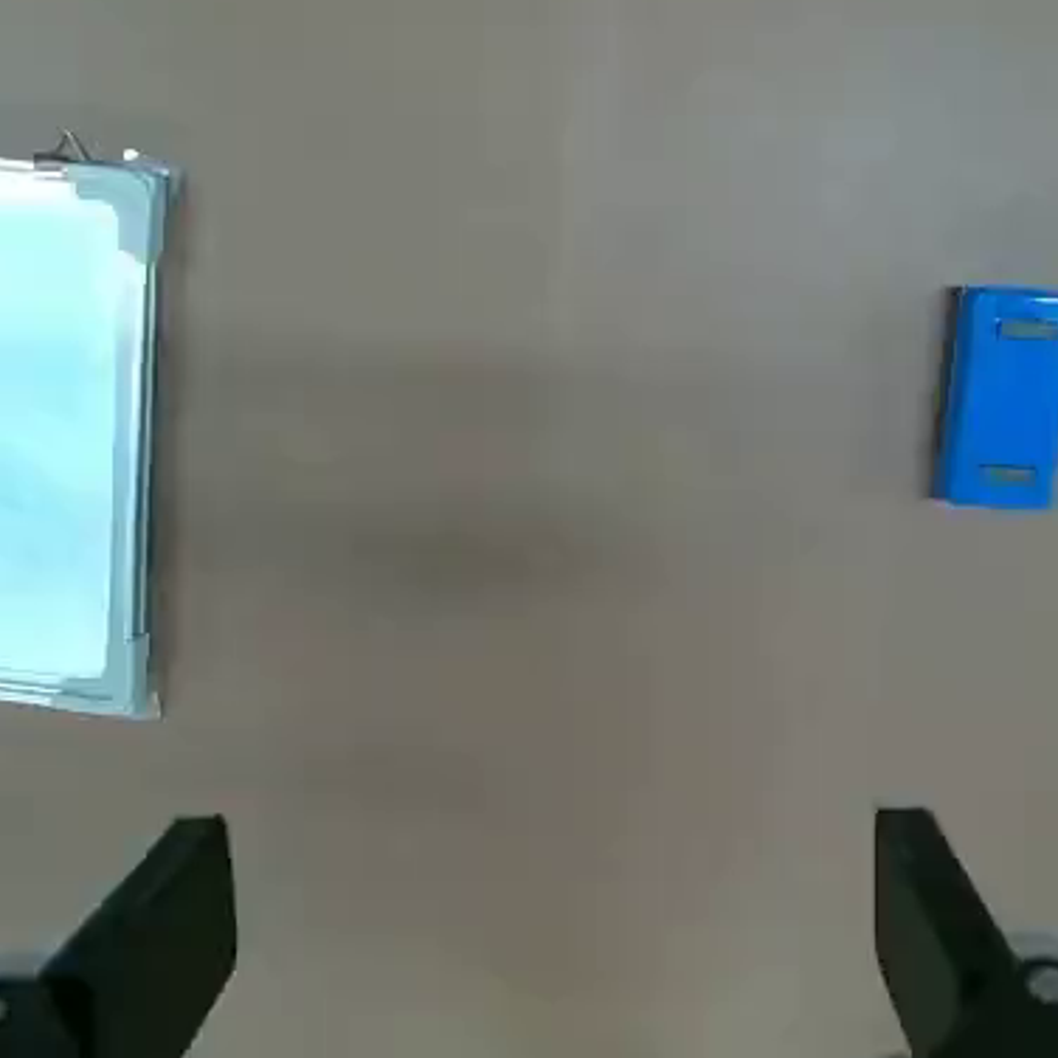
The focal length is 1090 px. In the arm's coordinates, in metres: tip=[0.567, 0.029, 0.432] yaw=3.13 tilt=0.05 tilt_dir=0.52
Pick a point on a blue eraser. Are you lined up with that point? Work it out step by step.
Blue eraser: pixel (1017, 333)
Going straight down, the gripper lands at: (645, 425)
Offset right in the image ≈ 0.181 m
Offset up in the image ≈ 0.049 m
Image right, in the arm's axes = (cos(yaw), sin(yaw)) = (cos(3.13), sin(3.13)) = (-1.000, 0.012)
Image up, in the arm's axes = (-sin(yaw), cos(yaw)) = (-0.012, -1.000)
Move = offset right * image right + offset up * image up = 0.181 * (-1.000, 0.012) + 0.049 * (-0.012, -1.000) = (-0.182, -0.047) m
New position = tip + move = (0.567, 0.029) + (-0.182, -0.047) = (0.385, -0.018) m
Length of the move = sqrt((-0.182)^2 + (-0.047)^2) = 0.188 m
Lined up (within 0.02 m)? 0.188 >= 0.02, so no
